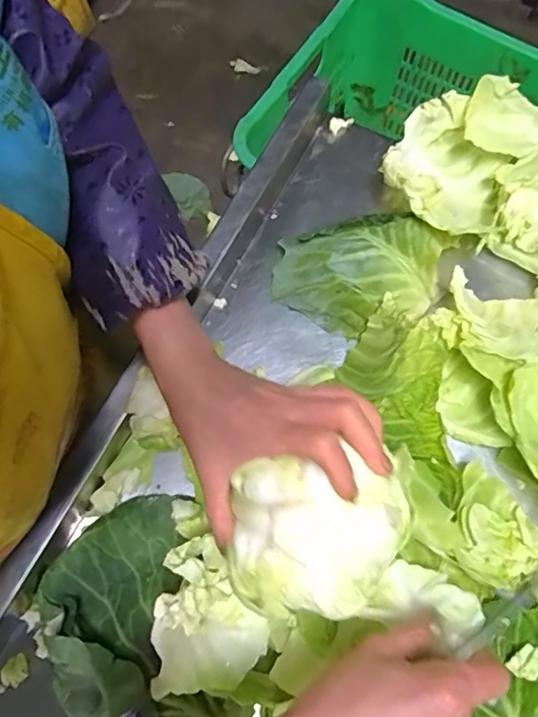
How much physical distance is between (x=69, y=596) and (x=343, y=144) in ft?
1.56

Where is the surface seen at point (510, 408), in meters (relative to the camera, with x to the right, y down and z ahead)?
(0.195, 0.040, 0.421)

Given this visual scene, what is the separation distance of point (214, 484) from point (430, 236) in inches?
11.50

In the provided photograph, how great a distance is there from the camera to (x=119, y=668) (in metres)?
0.37

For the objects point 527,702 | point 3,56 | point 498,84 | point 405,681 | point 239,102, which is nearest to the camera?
point 3,56

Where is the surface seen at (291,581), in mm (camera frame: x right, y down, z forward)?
(13, 131, 307)

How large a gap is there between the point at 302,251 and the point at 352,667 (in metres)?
0.33

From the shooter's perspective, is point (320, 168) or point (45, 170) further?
point (320, 168)

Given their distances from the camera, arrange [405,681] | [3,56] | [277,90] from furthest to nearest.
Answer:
[277,90] > [405,681] > [3,56]

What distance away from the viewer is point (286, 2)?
5.184ft

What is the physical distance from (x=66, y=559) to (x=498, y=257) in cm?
45.0

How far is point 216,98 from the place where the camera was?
1.47 m

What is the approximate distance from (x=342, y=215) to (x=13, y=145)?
1.089 feet

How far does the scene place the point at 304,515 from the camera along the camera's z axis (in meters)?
0.30

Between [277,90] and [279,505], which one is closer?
[279,505]

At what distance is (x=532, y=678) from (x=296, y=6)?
1.76 metres

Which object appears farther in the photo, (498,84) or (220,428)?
(498,84)

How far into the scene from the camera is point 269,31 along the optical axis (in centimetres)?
152.6

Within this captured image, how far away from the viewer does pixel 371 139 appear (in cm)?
52.8

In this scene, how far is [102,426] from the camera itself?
41.7 centimetres

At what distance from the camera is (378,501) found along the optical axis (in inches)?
12.42

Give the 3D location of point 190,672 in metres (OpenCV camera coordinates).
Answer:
(-0.050, 0.200, 0.335)

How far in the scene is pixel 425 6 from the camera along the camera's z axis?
2.668 ft
